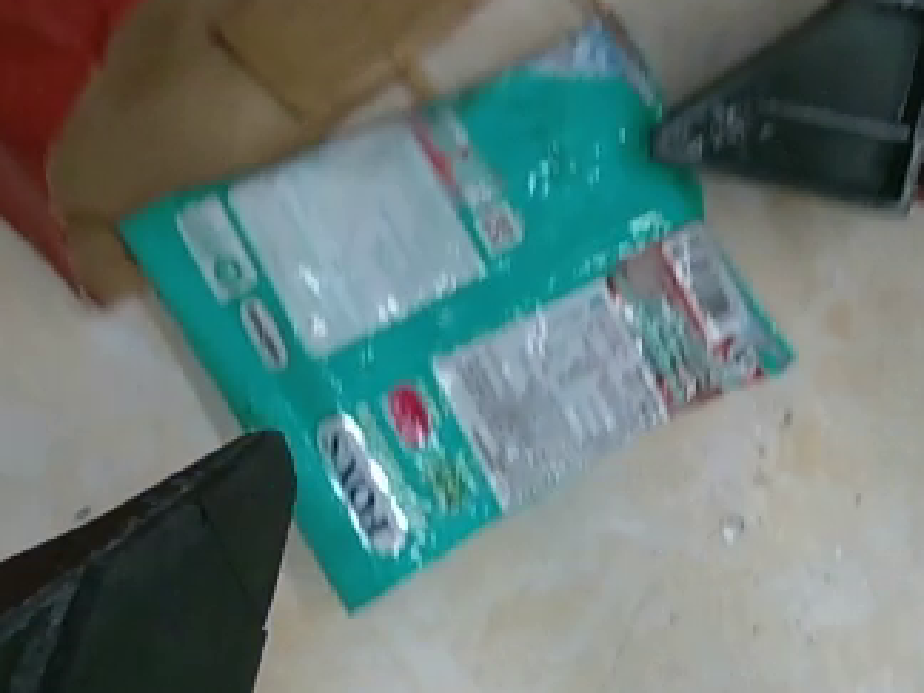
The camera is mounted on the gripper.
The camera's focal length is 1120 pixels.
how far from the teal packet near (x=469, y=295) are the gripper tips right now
About 196 mm
